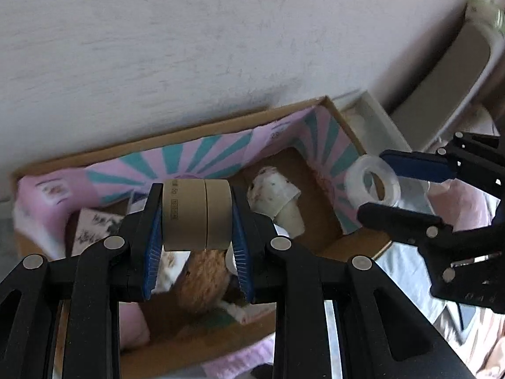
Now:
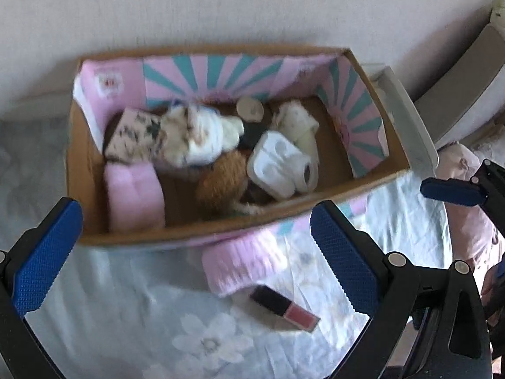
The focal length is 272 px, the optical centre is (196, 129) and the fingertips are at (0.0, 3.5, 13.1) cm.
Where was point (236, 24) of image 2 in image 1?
[192, 100]
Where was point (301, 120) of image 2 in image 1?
[280, 191]
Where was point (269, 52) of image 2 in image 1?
[234, 128]
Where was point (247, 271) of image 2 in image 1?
[243, 362]
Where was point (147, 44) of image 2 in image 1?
[87, 143]
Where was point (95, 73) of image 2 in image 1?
[37, 186]
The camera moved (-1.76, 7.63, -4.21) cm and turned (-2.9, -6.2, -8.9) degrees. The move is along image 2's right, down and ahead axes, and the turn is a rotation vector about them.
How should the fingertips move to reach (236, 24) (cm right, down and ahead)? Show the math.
In image 1: (192, 100)
Lens distortion: too large to triangulate
Estimated depth ≈ 26.9 cm
Right of the camera ≈ 4.2 cm
Down from the camera ≈ -10.9 cm
Offset = (right, down, depth) - fingertips = (4.2, -10.9, 26.9) - (0.0, 3.5, 13.1) = (4.2, -14.4, 13.8) cm
Between the fingers? no
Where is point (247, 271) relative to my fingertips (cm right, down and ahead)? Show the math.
In image 1: (243, 362)
Lens distortion: too large to triangulate
Estimated depth ≈ 22.6 cm
Right of the camera ≈ 4.7 cm
Down from the camera ≈ 13.2 cm
Offset = (right, down, depth) - fingertips = (4.7, 13.2, 22.6) - (0.0, 3.5, 13.1) = (4.7, 9.7, 9.5) cm
Between the fingers? no
